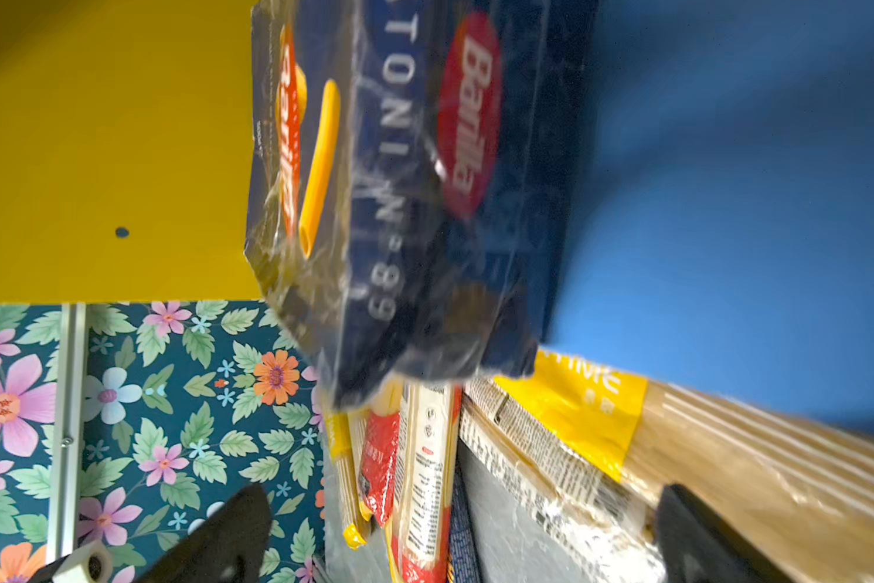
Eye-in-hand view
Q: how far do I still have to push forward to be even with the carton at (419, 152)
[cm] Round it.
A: 3 cm.
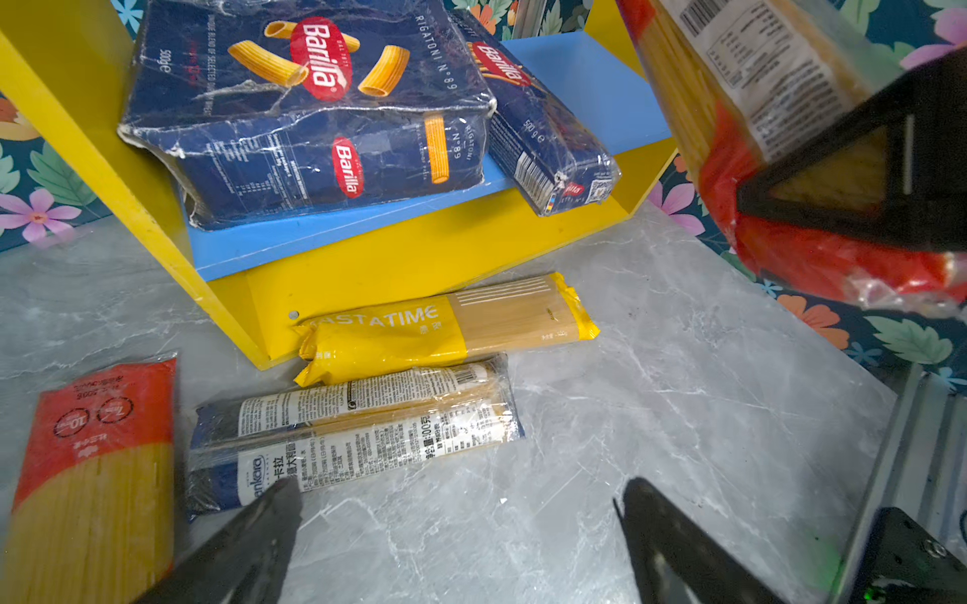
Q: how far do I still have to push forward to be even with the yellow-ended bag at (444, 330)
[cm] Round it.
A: 22 cm.
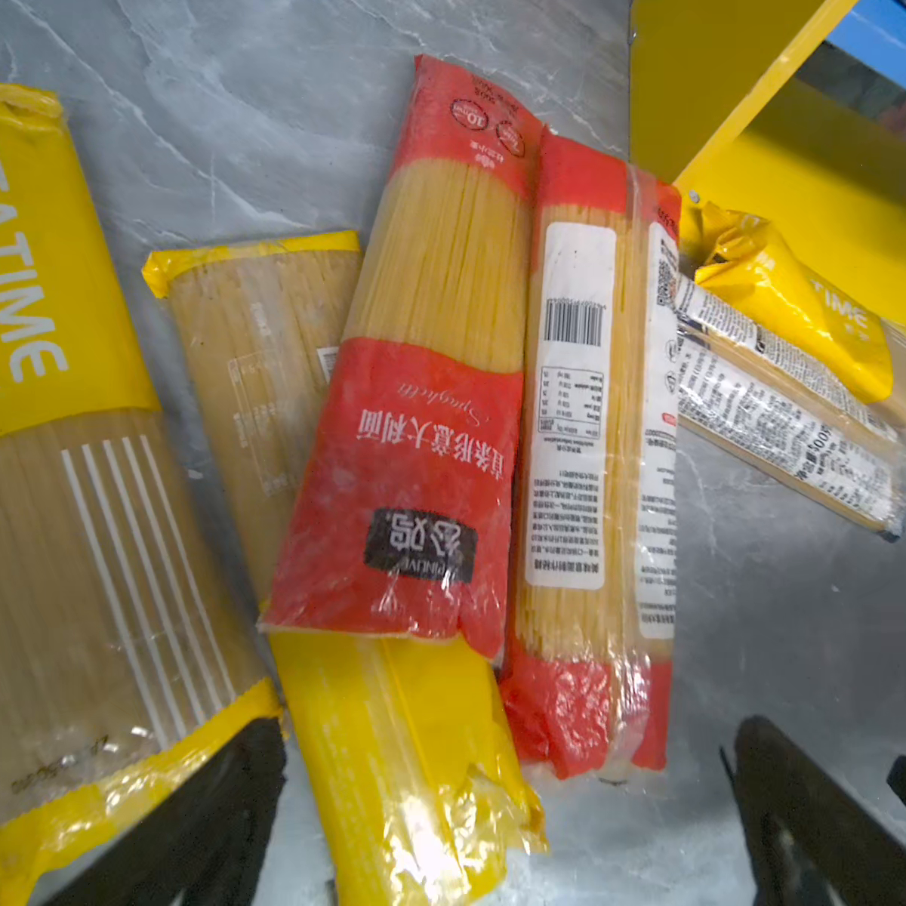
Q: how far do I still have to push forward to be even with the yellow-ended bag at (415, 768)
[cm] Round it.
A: 5 cm.
